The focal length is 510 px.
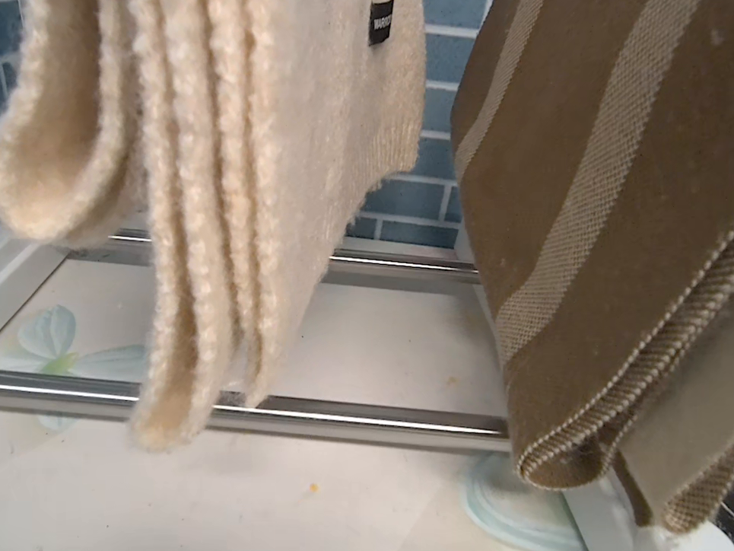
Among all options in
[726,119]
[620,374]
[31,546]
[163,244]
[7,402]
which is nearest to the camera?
[163,244]

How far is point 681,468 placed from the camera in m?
0.164

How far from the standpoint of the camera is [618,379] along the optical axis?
0.176 meters

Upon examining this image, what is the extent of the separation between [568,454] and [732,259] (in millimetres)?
99

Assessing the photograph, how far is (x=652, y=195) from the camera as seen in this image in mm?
172

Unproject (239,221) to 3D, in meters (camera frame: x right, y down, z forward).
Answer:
(-0.027, -0.010, 0.104)

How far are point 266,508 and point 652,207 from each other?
0.630ft

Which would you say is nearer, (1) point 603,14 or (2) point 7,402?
(1) point 603,14

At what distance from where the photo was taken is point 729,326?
0.496 feet

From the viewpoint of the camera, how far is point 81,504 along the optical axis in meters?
0.217

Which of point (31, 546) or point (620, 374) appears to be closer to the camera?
point (620, 374)

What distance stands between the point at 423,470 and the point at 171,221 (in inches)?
8.34

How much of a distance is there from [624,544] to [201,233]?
0.220 metres

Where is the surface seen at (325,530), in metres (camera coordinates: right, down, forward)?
(-0.020, 0.108, 0.230)

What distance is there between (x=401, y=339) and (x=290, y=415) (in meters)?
0.118

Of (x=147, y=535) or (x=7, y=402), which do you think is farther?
(x=7, y=402)

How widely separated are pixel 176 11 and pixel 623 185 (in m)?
0.158

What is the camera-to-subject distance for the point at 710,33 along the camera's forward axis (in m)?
0.160

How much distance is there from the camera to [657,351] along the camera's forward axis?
0.164 meters

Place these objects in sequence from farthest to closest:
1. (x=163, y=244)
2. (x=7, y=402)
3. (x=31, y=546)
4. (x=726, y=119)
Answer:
(x=7, y=402), (x=31, y=546), (x=726, y=119), (x=163, y=244)

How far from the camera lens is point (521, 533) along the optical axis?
248 millimetres

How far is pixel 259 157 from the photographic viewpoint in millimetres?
102

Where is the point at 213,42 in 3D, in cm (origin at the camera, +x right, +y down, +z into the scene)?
(-2.9, -4.0, 9.2)
